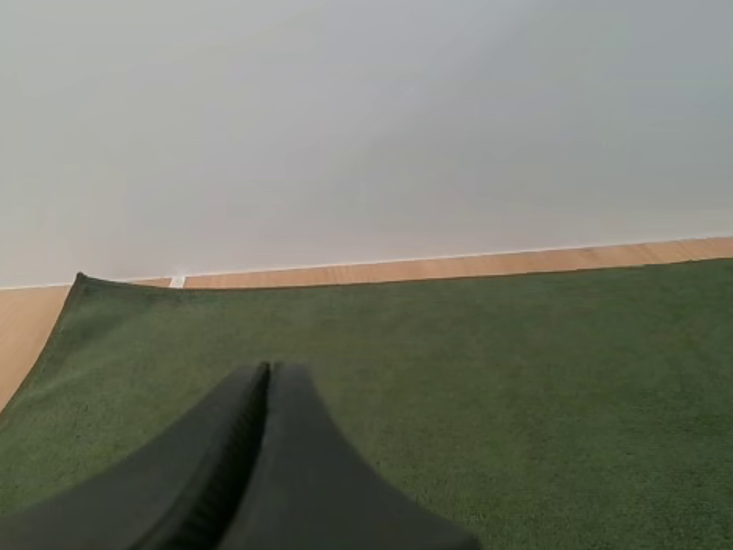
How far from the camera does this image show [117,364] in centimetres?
39.0

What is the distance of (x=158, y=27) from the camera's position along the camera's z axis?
1.312 ft

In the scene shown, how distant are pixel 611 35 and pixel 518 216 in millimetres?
148

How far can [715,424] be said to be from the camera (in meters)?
0.32

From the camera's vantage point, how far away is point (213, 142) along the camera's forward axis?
17.54 inches

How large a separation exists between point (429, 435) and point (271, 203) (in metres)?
0.23

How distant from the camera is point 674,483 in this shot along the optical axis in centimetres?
29.1

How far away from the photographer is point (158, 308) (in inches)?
17.64

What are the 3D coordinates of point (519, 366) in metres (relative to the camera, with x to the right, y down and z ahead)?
(0.091, 0.054, 0.372)

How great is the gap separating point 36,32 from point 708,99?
19.04 inches

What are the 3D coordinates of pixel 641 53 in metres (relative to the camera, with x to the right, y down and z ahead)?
(0.195, -0.157, 0.428)

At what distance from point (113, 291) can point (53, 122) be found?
13.5cm

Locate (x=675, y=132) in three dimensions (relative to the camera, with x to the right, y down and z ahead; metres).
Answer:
(0.232, -0.108, 0.459)

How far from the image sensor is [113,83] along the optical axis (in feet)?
1.37

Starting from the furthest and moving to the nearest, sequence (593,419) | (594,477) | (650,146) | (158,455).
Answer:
(650,146), (593,419), (594,477), (158,455)

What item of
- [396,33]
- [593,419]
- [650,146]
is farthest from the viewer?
[650,146]

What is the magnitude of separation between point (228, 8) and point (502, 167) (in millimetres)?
232

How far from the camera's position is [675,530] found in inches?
10.65

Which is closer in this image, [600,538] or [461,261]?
[600,538]

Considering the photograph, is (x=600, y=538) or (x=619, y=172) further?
(x=619, y=172)

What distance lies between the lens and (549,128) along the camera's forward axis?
453 millimetres

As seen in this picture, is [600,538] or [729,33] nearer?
[600,538]

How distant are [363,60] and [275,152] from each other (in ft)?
0.31
